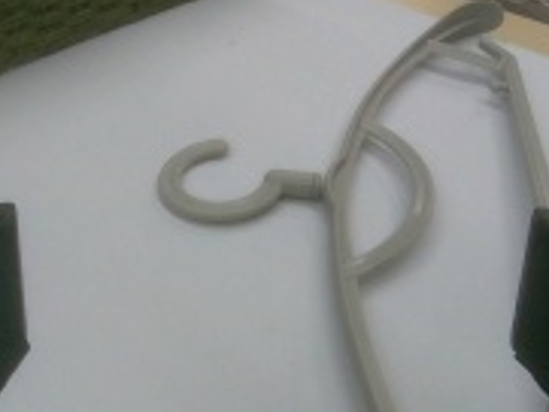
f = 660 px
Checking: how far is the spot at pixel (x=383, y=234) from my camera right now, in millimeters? 315 millimeters from the camera.
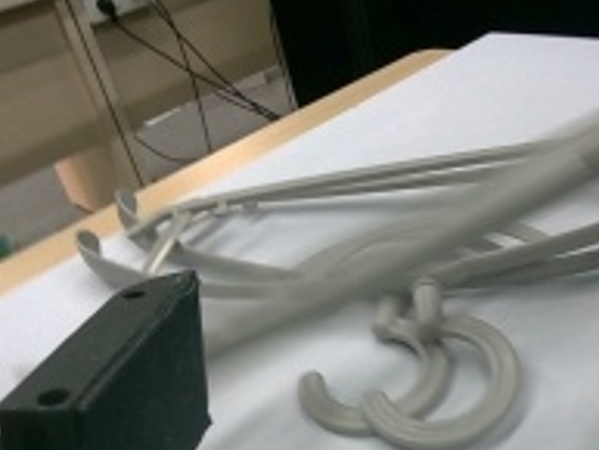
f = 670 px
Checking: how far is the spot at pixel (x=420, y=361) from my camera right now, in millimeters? 287 millimeters from the camera.
